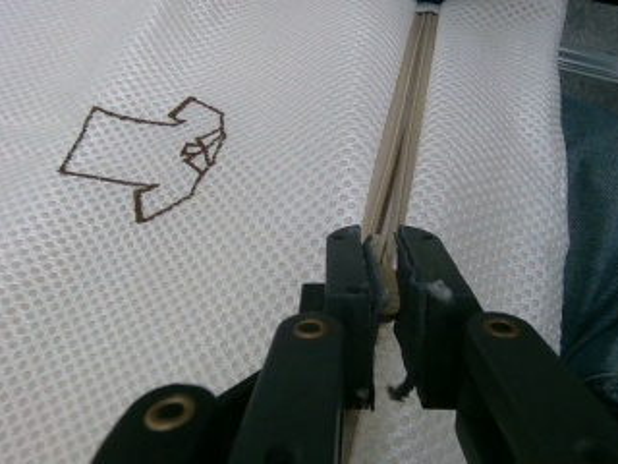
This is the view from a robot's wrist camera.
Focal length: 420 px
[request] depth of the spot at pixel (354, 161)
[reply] Around 0.178m.
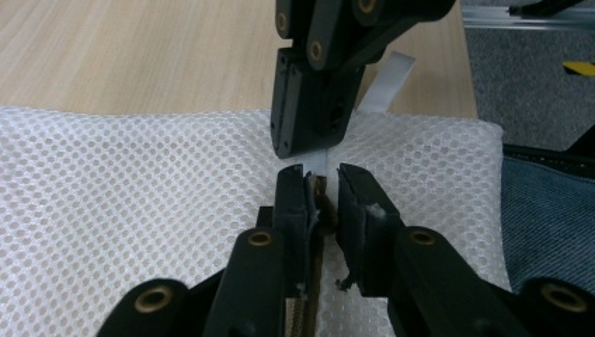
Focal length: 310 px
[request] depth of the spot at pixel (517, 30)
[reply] Around 0.909m.
